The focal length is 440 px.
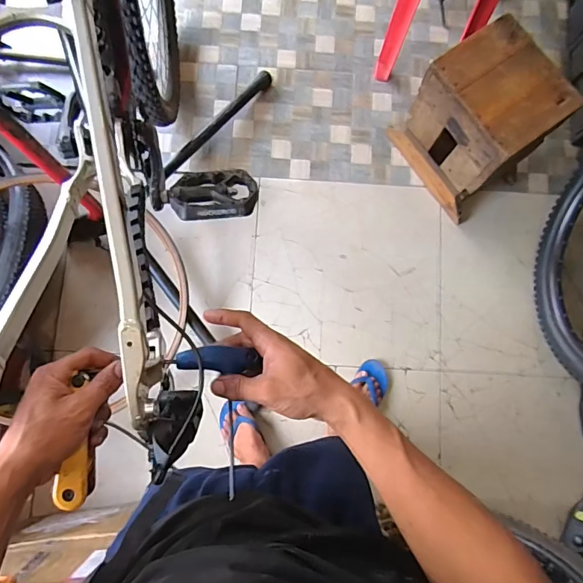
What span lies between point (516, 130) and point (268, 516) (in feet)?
3.529

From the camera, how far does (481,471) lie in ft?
4.200

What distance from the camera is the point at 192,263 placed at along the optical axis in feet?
4.387

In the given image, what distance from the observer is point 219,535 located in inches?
16.40

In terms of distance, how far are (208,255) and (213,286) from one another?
95 mm

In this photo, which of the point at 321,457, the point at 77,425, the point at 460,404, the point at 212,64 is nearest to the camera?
the point at 77,425

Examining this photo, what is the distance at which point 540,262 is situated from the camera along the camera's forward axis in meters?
1.373

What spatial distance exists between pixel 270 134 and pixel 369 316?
2.241 ft

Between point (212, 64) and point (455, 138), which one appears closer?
point (455, 138)

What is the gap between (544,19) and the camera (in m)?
1.618

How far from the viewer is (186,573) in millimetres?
342

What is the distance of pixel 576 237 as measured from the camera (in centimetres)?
148.2

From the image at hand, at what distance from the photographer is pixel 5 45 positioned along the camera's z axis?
1432 mm

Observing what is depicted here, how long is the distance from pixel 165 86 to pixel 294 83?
1.409 ft

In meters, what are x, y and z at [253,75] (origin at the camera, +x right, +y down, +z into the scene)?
(-0.127, -0.717, 1.480)

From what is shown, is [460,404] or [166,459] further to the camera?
[460,404]

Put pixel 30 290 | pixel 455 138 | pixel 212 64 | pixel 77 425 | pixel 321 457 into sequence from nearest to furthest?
pixel 77 425 < pixel 30 290 < pixel 321 457 < pixel 455 138 < pixel 212 64

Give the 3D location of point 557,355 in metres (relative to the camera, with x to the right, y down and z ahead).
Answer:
(0.763, 0.184, 1.263)

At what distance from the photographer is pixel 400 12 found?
131.1 centimetres

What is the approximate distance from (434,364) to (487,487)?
0.373 metres

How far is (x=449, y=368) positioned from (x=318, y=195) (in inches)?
26.60

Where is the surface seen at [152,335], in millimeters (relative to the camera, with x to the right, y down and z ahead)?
(-143, 45, 455)

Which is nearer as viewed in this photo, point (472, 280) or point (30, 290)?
point (30, 290)
